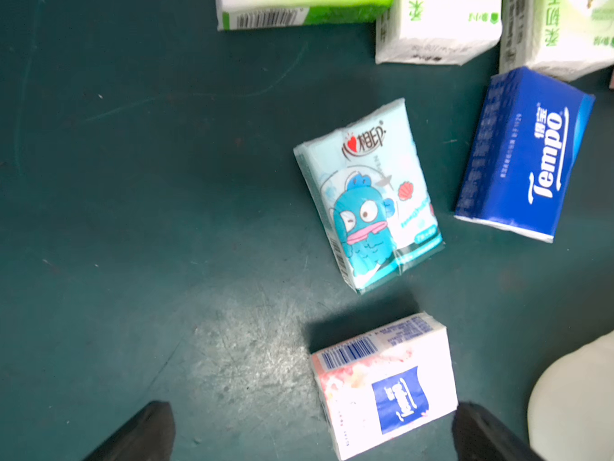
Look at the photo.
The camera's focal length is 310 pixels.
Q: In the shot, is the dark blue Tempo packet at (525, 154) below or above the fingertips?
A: Above
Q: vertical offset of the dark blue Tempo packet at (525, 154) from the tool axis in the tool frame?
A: Up: 5.9 cm
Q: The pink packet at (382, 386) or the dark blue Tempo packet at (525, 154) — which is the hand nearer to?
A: The pink packet
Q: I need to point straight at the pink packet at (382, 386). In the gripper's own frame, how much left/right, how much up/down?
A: Right: 3.5 cm, down: 4.2 cm
